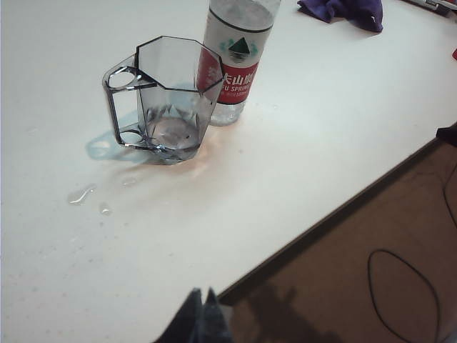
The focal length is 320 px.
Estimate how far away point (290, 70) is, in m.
0.516
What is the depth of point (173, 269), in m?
0.283
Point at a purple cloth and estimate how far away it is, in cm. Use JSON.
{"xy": [343, 11], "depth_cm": 65.3}
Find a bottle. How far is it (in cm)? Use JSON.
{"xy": [235, 61], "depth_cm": 32.8}
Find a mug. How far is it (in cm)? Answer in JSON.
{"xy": [168, 100], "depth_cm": 28.6}
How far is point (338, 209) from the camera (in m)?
0.367
